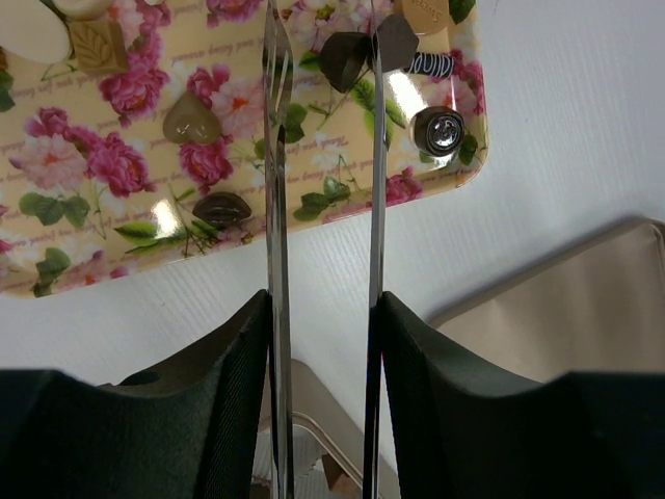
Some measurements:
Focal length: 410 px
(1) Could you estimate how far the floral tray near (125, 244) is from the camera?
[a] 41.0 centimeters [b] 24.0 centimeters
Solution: b
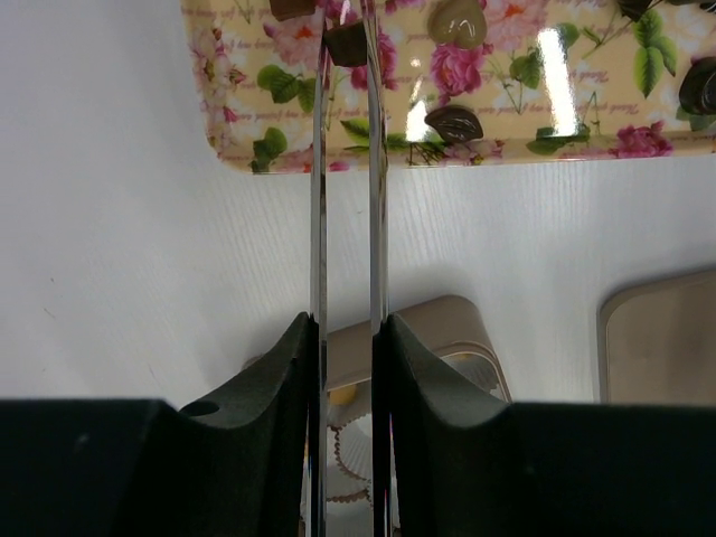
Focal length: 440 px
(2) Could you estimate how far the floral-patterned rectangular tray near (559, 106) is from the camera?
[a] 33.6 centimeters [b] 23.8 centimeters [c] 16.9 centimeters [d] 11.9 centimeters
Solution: b
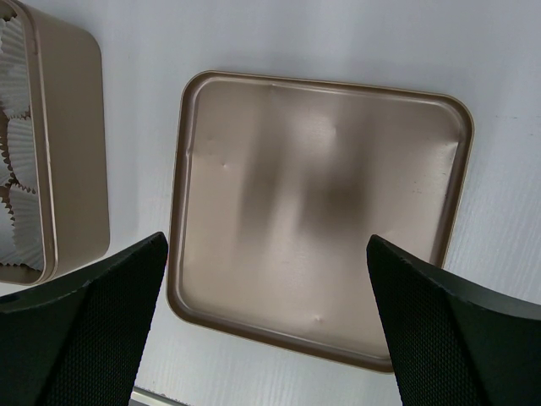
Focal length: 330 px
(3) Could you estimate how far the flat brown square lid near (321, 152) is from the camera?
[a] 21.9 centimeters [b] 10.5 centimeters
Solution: a
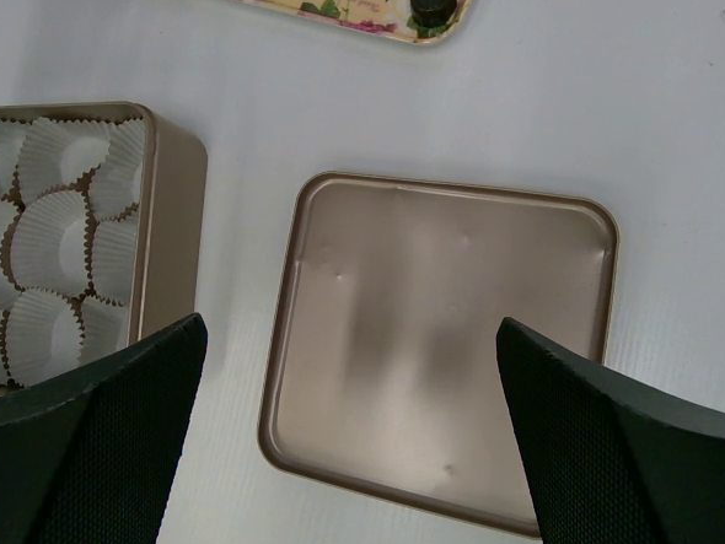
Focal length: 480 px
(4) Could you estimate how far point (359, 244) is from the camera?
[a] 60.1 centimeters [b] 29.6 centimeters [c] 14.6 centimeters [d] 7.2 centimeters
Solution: b
